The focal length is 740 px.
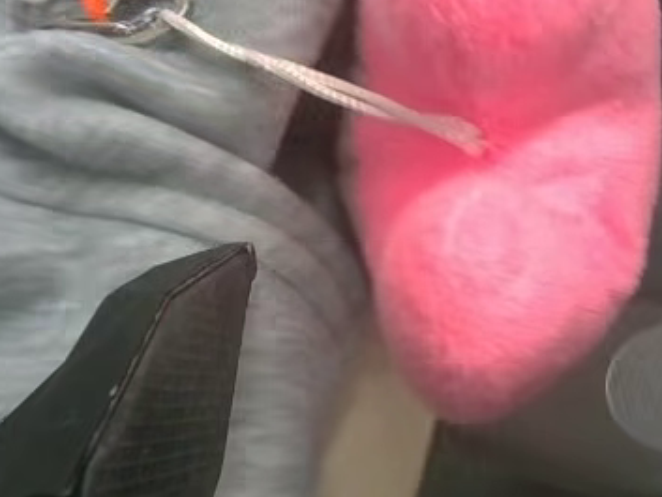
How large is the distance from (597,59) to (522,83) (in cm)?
1.1

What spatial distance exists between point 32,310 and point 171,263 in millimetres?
28

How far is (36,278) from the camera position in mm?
109

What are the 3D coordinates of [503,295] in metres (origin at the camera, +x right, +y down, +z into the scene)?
(0.022, 0.006, 0.092)

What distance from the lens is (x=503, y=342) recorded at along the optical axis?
0.092 m

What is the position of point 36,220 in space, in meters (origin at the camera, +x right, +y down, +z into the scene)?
(-0.042, -0.004, 0.113)

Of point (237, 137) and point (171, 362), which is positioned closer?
point (171, 362)

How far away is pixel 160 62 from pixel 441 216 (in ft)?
0.177

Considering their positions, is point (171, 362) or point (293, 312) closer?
point (171, 362)

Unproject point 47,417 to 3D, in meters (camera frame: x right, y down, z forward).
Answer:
(-0.024, 0.015, 0.068)

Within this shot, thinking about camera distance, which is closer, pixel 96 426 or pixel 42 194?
pixel 96 426

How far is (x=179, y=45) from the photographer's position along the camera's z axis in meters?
0.123

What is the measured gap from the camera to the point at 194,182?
0.118 meters

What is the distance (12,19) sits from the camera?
5.20 inches

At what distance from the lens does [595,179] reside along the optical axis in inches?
3.75

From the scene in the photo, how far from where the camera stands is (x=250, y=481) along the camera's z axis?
0.114m

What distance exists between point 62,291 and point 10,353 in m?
0.010

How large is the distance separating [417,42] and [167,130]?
4.2 centimetres

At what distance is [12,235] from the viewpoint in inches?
4.34

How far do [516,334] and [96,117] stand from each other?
0.069 m

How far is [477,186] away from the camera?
9.6 cm
